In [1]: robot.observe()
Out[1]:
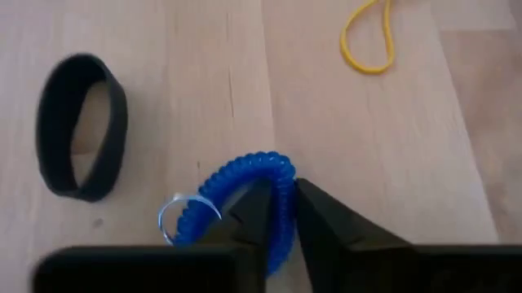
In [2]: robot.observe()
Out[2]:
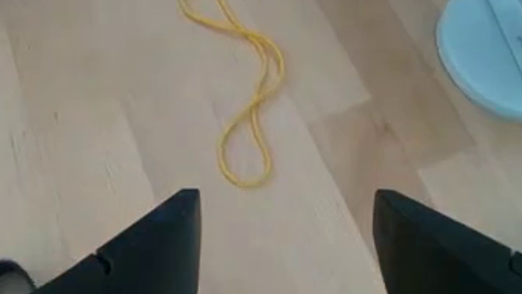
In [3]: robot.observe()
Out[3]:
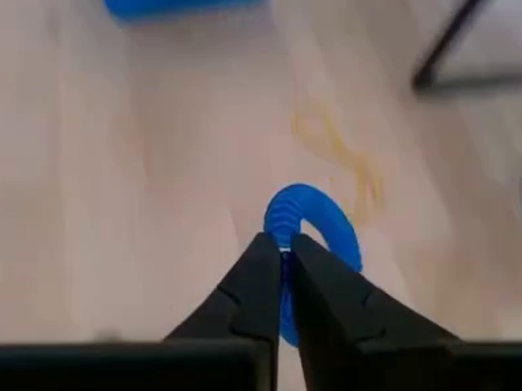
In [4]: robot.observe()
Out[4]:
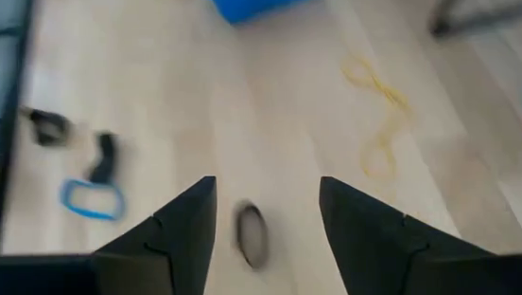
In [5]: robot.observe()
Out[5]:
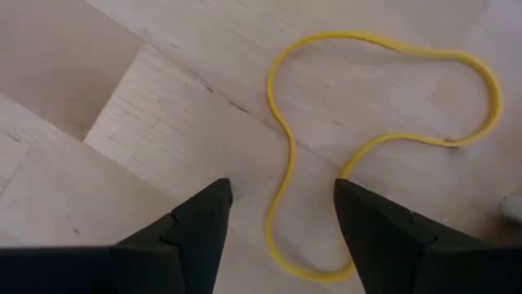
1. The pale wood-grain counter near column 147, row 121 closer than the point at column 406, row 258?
No
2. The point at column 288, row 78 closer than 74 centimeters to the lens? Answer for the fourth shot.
Yes
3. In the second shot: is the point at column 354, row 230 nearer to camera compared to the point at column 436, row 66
Yes
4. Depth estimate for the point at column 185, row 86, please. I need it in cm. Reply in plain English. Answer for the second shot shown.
Roughly 28.3 centimeters from the viewpoint.
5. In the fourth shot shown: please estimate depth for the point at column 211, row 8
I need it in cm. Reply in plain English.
It's 38.8 centimeters away.
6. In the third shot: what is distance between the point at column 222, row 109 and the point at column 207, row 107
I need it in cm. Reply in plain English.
It comes to 1.0 centimeters.
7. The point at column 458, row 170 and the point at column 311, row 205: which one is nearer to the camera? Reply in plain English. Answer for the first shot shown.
The point at column 311, row 205 is closest.
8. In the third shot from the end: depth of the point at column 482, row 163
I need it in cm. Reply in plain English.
I'd estimate 30.8 centimeters.
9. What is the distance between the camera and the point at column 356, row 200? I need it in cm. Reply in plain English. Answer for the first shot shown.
Looks like 10.7 centimeters.
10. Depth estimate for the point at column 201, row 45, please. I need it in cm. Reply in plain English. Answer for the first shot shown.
11.7 centimeters from the camera.
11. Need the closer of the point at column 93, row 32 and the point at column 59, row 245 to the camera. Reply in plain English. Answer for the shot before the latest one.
The point at column 59, row 245 is the nearer one.
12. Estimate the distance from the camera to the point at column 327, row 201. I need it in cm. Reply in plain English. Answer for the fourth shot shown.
The point at column 327, row 201 sits about 10.1 centimeters away.
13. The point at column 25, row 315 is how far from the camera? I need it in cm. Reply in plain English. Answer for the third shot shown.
It's about 21.3 centimeters away.
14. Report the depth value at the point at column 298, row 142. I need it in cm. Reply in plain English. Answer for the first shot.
Somewhere near 11.1 centimeters.
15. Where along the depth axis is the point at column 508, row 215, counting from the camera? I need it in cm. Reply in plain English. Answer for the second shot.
Estimated at 28.6 centimeters.
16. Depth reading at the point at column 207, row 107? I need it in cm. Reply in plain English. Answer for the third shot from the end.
Roughly 28.8 centimeters.
